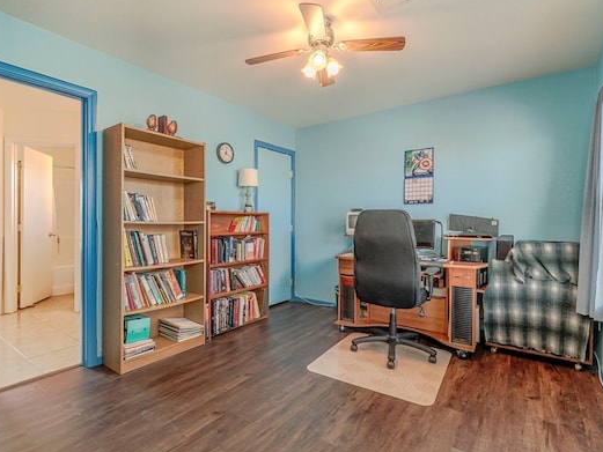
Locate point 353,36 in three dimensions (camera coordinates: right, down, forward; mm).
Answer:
(359, -1332, 2270)

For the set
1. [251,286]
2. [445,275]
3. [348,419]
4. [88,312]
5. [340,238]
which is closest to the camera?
[348,419]

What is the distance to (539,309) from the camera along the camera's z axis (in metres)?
2.60

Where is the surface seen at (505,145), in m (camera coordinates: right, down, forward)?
(1.94, -0.78, 3.20)

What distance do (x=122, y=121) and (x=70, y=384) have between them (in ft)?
6.45

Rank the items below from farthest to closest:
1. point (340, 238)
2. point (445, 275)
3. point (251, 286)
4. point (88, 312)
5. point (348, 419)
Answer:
point (340, 238) → point (251, 286) → point (445, 275) → point (88, 312) → point (348, 419)

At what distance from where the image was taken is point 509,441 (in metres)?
1.68

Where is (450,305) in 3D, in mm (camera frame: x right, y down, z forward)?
(1237, 665, 2779)

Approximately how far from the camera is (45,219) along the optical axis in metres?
4.14

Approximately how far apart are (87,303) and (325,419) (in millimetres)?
1883

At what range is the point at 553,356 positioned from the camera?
101 inches

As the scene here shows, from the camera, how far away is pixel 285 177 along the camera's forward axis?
436 cm

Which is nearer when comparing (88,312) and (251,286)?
(88,312)

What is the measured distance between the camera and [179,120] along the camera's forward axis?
2996mm

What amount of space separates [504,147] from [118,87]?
3.51 meters

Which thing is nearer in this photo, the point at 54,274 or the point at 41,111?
the point at 41,111

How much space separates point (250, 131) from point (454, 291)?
2.74 meters

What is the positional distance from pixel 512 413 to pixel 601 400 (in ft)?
2.09

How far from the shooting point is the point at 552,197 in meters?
3.02

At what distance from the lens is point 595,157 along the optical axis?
2.31 m

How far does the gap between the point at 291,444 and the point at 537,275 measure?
228 centimetres

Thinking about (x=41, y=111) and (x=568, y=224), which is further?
(x=41, y=111)

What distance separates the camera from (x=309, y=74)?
6.90ft
